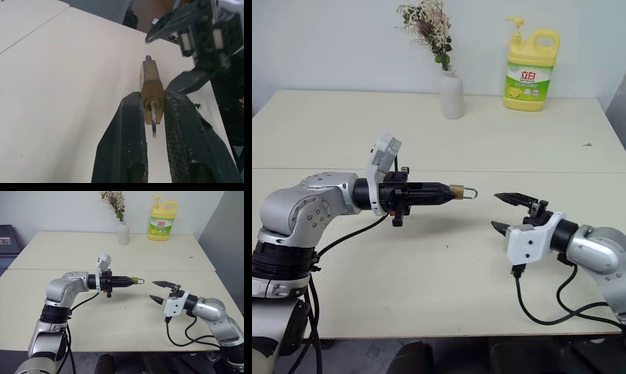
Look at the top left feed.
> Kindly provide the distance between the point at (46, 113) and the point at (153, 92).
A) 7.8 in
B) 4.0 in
A)
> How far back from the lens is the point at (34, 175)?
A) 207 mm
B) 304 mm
A)
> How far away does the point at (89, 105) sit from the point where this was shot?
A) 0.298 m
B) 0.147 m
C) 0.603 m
A)
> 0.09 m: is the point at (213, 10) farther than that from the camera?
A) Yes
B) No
A)
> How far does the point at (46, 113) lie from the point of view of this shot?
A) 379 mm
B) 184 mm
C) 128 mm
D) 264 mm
D)
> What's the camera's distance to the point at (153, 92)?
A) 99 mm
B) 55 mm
A)
